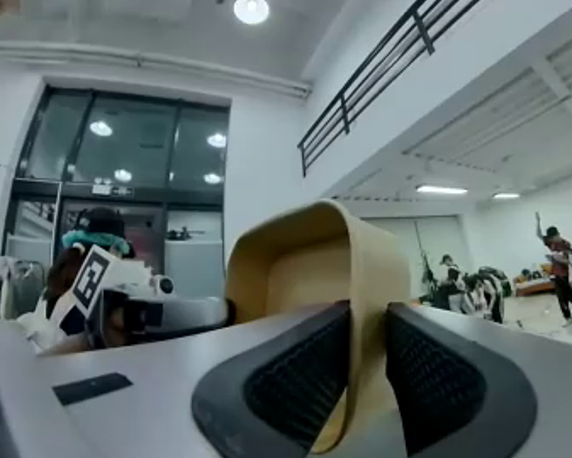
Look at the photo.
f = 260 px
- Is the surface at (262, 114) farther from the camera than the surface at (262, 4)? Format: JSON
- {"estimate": true}
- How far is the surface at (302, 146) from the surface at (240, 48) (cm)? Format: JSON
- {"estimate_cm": 230}
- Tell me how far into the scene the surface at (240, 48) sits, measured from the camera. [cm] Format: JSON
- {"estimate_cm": 430}
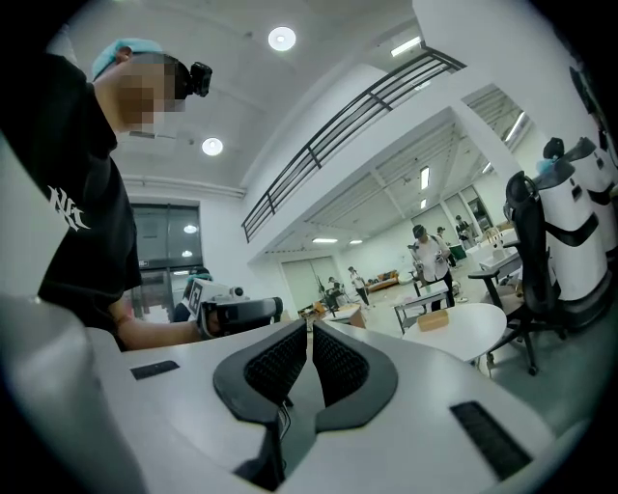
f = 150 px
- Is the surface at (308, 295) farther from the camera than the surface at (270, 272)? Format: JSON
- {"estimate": true}
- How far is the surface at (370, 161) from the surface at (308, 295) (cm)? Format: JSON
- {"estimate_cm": 471}
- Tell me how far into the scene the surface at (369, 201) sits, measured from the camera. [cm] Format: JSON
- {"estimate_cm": 352}
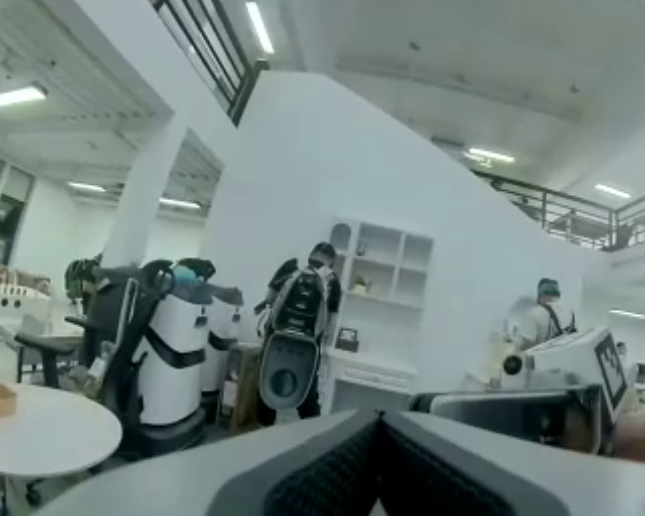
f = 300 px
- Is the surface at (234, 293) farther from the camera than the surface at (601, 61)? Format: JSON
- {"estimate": false}
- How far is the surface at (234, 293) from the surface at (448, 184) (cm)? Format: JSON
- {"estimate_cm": 227}
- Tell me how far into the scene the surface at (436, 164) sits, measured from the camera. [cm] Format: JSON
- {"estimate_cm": 290}
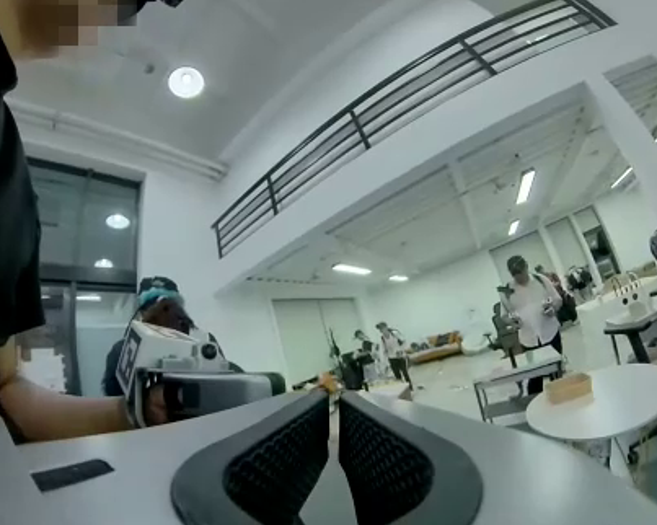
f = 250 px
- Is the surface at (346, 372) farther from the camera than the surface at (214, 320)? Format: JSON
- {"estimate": true}
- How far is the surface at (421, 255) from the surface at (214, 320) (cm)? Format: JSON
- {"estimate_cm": 473}
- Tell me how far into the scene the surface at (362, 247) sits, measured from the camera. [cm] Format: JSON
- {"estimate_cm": 440}
